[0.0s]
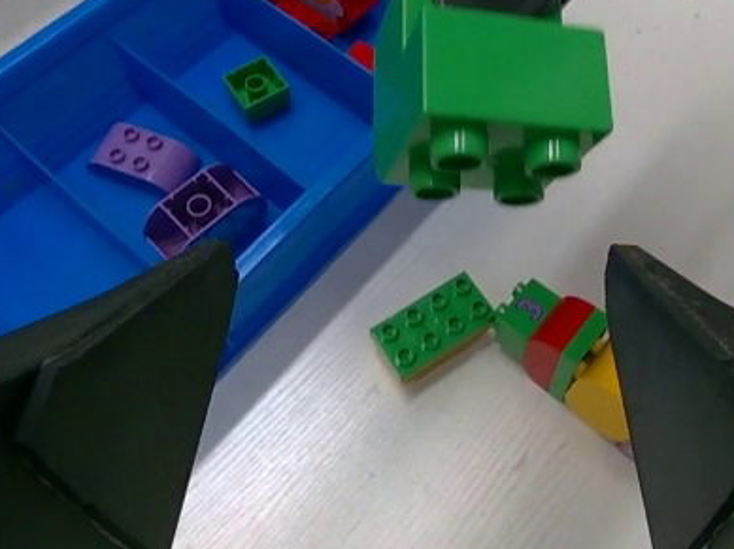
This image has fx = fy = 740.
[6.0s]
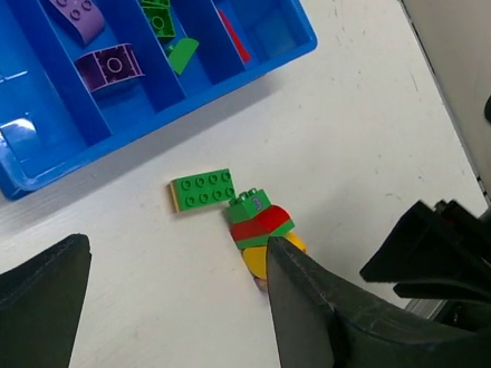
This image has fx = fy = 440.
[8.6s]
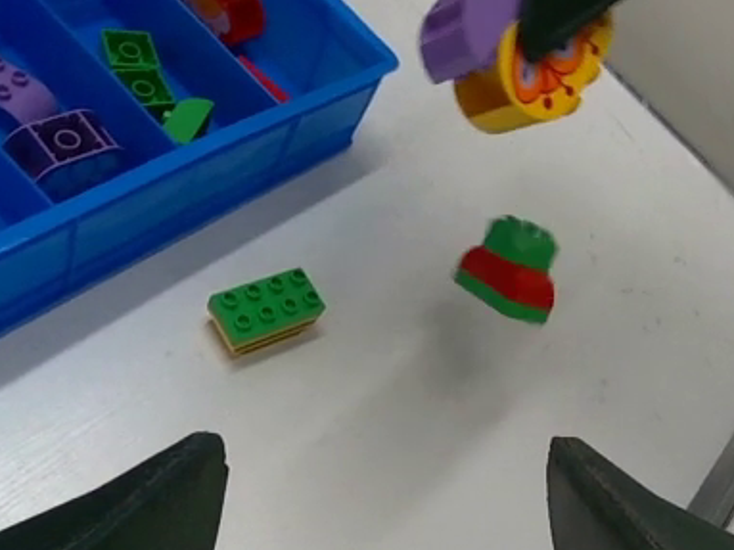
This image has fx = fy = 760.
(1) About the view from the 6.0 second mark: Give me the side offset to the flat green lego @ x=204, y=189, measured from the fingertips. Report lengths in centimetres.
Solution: right: 1.7 cm
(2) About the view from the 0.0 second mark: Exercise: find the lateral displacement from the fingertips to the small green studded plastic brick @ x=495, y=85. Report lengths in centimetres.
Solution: right: 1.4 cm
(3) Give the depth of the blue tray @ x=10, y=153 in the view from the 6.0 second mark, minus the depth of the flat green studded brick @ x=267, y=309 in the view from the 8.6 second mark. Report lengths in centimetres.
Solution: -15.4 cm
